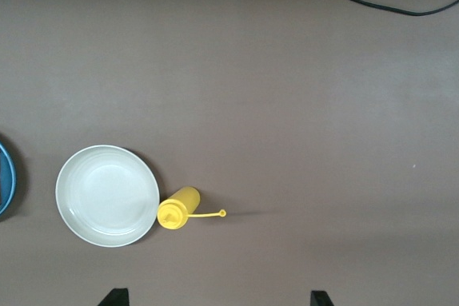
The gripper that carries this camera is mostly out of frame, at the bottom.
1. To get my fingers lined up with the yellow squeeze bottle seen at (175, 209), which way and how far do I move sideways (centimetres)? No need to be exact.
Roughly 8 cm to the left for the yellow squeeze bottle seen at (175, 209).
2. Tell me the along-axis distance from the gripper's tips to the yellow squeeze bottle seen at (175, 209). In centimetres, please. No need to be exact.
Something like 29 cm.
